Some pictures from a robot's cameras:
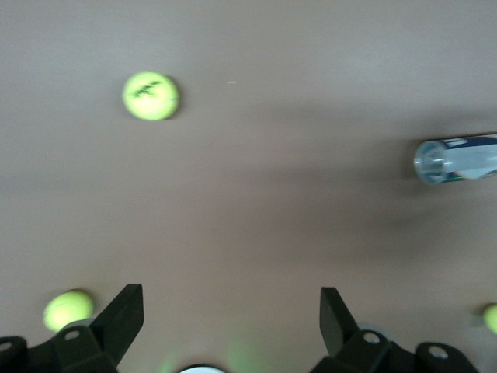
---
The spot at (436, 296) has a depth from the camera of 668 millimeters.
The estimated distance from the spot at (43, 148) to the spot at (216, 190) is 282 millimeters.
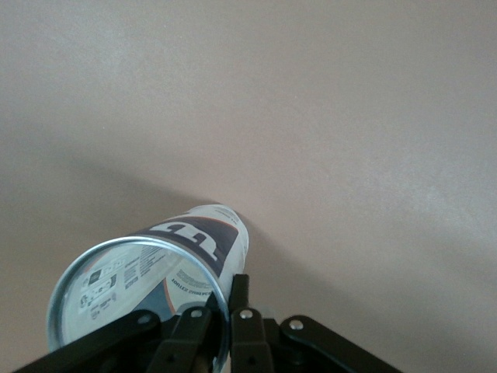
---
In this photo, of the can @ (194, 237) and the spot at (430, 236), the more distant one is the spot at (430, 236).
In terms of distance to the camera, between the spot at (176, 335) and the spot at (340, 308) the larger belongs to the spot at (340, 308).
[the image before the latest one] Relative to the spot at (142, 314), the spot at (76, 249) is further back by 380 millimeters.
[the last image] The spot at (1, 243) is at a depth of 329 millimeters.
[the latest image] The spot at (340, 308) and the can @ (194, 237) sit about 239 millimeters from each other.
